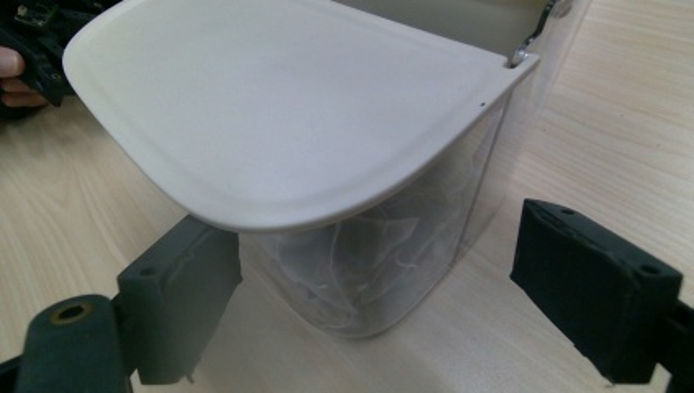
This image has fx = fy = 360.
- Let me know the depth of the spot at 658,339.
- 6.5 centimeters.
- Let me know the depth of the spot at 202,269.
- 7.3 centimeters.
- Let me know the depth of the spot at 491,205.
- 18.0 centimeters.
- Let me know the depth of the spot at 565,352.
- 16.1 centimeters.
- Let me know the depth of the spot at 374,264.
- 11.8 centimeters.
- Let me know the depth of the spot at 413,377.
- 16.0 centimeters.
